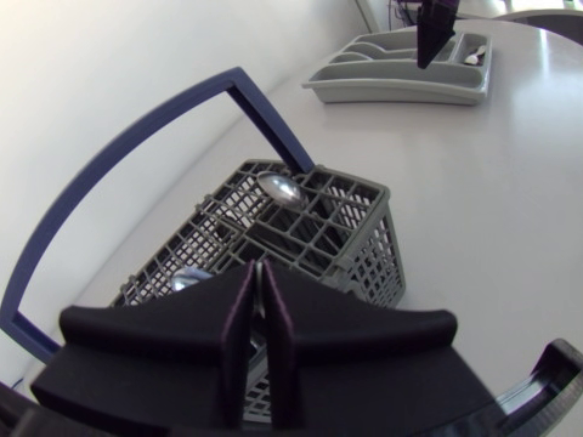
Q: What's the camera's distance to the basket at pixel (361,248)?
A: 14.3 centimetres
B: 4.4 centimetres
C: 7.9 centimetres
D: 25.8 centimetres
A: A: 14.3 centimetres
Q: From this vantage point, how far off is the surface at (91,250)?
A: 50.6 centimetres
B: 103.8 centimetres
A: A: 50.6 centimetres
Q: Give me the range from the camera to the surface at (423,79).
A: 3.8 centimetres
B: 18.4 centimetres
C: 8.4 centimetres
D: 40.4 centimetres
A: D: 40.4 centimetres
Q: Let me know the depth of the surface at (22,179).
A: 36.0 centimetres
B: 17.7 centimetres
C: 8.7 centimetres
A: A: 36.0 centimetres
Q: What's the camera's distance to the surface at (381,12)?
A: 51.3 centimetres
B: 107.0 centimetres
A: B: 107.0 centimetres
Q: how far apart the basket at pixel (361,248) and the surface at (91,250)
A: 61.1 centimetres
B: 41.9 centimetres
C: 89.2 centimetres
D: 28.7 centimetres
A: A: 61.1 centimetres
